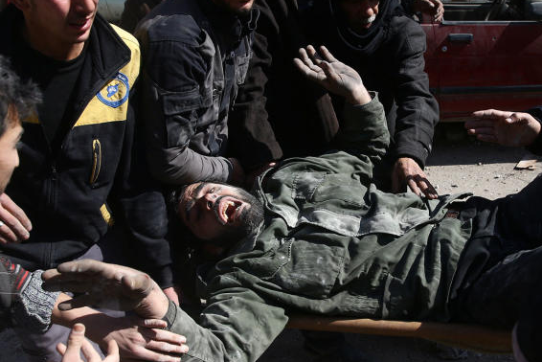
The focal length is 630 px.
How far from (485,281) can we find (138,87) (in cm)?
151

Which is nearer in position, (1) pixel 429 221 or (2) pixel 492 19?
(1) pixel 429 221

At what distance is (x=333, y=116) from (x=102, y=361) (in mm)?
2045

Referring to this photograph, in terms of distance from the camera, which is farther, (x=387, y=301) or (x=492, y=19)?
(x=492, y=19)

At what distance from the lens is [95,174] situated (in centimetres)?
232

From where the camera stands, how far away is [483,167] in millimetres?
5300

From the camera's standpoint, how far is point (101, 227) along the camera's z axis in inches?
95.0

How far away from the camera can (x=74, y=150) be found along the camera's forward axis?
2229mm

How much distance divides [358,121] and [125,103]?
1.23 m

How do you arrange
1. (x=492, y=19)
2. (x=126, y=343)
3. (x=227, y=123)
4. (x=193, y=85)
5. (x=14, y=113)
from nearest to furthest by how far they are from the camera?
(x=14, y=113) < (x=126, y=343) < (x=193, y=85) < (x=227, y=123) < (x=492, y=19)

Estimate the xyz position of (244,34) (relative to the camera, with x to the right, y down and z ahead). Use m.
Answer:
(-0.12, -0.67, 2.92)

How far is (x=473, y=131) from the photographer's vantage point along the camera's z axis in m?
2.60

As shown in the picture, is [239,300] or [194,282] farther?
[194,282]

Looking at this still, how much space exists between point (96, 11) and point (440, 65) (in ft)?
11.7

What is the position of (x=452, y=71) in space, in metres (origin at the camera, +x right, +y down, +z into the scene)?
(1.53, -0.93, 5.23)

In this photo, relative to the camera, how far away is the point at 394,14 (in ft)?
11.3

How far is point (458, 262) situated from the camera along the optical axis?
233cm

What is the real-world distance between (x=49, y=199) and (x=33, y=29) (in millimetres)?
592

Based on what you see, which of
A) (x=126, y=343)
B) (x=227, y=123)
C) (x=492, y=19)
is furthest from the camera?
(x=492, y=19)

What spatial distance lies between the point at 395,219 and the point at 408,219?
7cm

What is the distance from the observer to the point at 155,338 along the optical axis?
1.97 m

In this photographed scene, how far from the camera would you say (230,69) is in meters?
2.85

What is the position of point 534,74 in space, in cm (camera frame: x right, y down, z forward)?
(224, -91, 520)
